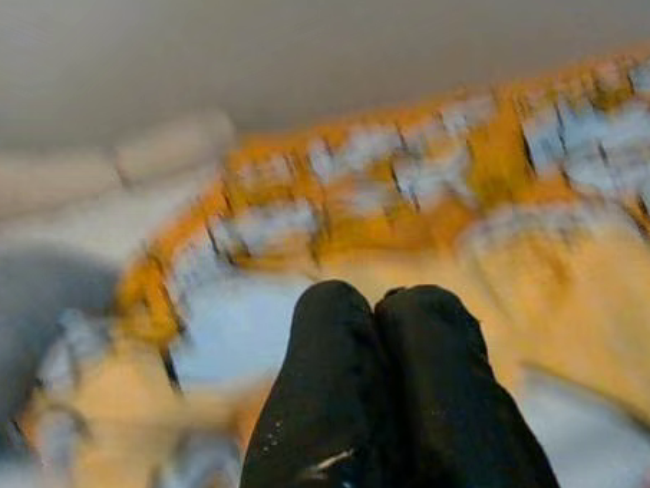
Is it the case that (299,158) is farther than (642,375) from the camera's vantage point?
Yes

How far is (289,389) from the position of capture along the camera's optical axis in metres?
0.07

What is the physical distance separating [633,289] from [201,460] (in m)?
0.26

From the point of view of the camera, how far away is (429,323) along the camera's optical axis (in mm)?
81

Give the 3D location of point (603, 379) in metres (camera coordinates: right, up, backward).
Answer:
(0.138, -0.067, -0.283)

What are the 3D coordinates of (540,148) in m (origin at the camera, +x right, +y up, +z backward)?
(0.262, 0.115, -0.703)

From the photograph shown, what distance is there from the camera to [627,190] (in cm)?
55.7

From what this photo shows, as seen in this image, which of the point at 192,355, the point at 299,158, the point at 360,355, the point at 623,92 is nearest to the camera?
the point at 360,355

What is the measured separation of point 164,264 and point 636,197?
55.2 centimetres

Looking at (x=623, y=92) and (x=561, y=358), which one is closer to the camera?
(x=561, y=358)

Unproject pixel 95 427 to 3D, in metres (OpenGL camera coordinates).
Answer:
(-0.133, -0.107, -0.337)

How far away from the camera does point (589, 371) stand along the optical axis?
0.29m

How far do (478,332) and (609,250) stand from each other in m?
0.31

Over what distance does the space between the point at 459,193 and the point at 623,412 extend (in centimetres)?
40.0

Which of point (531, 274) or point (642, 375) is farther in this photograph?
point (531, 274)

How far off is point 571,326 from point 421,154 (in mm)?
561

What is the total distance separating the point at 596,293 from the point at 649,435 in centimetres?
9.1

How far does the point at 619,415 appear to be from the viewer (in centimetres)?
26.7

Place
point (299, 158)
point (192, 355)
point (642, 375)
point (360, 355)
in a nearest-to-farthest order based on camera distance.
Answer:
point (360, 355)
point (642, 375)
point (192, 355)
point (299, 158)

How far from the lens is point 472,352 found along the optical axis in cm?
7.6

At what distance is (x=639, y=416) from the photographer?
0.869 feet

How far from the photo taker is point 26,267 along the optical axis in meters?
0.53

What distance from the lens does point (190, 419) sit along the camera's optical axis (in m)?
0.33
